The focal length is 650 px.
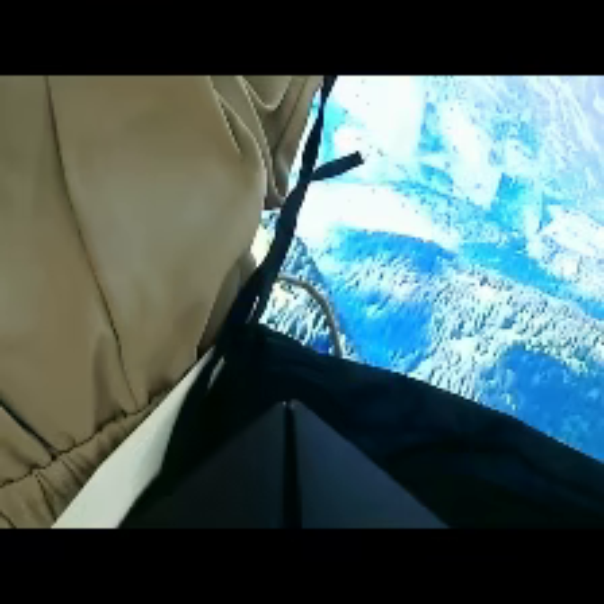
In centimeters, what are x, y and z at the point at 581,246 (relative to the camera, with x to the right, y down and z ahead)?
(19.9, -4.4, 43.0)

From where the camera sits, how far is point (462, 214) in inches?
16.15

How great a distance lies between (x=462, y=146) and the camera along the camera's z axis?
16.37 inches

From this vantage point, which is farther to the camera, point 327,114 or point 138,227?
point 327,114

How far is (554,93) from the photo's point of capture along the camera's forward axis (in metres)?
0.44

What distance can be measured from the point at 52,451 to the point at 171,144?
5.33 inches

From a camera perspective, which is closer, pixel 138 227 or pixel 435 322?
pixel 138 227

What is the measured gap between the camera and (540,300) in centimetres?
41.8

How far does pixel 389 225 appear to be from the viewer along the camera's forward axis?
39.6 cm

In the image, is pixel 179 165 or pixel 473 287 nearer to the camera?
pixel 179 165

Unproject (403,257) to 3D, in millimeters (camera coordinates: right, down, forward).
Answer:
(74, -34, 396)

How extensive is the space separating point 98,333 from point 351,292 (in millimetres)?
175

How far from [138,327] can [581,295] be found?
30.2 centimetres

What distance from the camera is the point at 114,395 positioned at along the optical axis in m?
0.27

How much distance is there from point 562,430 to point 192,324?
263mm

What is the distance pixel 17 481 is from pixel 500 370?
286mm

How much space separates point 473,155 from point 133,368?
0.880 ft

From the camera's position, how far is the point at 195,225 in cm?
27.4

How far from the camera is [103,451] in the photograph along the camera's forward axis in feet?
0.89

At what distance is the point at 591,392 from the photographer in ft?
1.38

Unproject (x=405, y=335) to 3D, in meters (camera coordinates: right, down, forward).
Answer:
(0.075, 0.014, 0.393)
